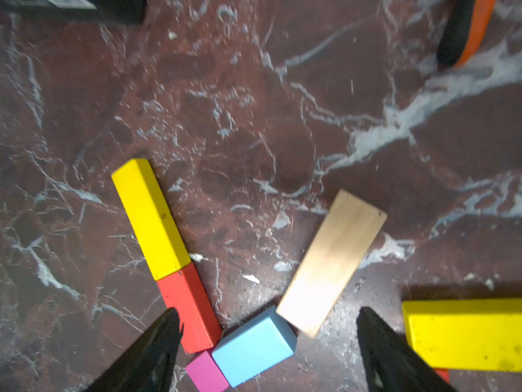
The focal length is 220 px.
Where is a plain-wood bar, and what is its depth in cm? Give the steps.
Location: (332, 261)
Edges: (294, 326), (364, 201)
Span in the image = √((364 − 294)² + (326 − 201)²) = 143 px
Real span ≈ 8.9 cm
Distance from the camera = focal length × real span ÷ span in the image = 220 × 8.9 ÷ 143 = 13.7 cm
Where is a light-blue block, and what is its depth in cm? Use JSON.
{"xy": [253, 346], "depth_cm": 15.8}
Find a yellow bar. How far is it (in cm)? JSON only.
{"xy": [149, 217], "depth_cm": 17.6}
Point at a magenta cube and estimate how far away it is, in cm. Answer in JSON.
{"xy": [206, 373], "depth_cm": 17.2}
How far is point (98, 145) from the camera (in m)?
0.206
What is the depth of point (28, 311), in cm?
26.1
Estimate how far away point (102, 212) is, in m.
0.212
